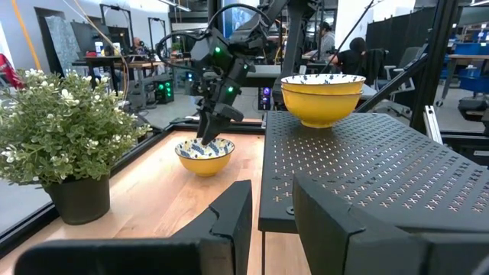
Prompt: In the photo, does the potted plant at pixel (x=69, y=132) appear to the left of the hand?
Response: Yes.

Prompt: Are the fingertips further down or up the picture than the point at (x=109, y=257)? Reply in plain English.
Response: In the picture, the fingertips appear further up.

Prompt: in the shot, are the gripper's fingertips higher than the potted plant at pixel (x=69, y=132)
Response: No.

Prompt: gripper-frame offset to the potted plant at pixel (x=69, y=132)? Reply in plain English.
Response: The gripper should go 0.222 m left, 0.036 m down and 0.180 m forward.

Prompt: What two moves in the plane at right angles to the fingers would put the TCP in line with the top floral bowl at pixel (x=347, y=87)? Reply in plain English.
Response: I'd say 0.134 m right and 0.005 m up.

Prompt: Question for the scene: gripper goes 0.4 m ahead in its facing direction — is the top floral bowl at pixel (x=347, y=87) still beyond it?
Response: No.

